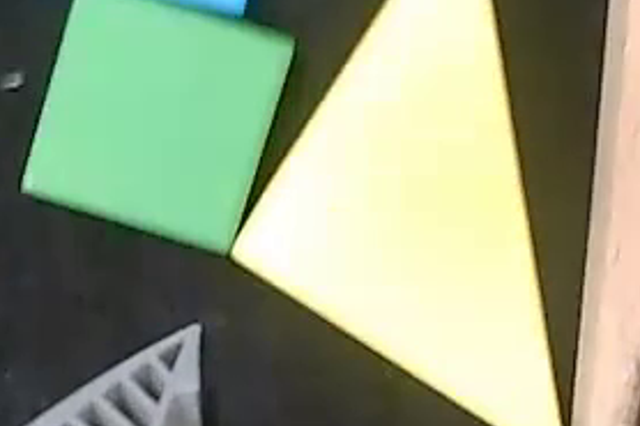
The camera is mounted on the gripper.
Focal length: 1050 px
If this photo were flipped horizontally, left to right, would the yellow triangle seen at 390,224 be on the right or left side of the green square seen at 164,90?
left
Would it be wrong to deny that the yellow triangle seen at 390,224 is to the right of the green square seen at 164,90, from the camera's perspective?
yes
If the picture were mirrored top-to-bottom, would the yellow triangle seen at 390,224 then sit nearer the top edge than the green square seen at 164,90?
yes
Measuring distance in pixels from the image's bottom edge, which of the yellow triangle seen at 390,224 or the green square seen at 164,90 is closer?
the yellow triangle
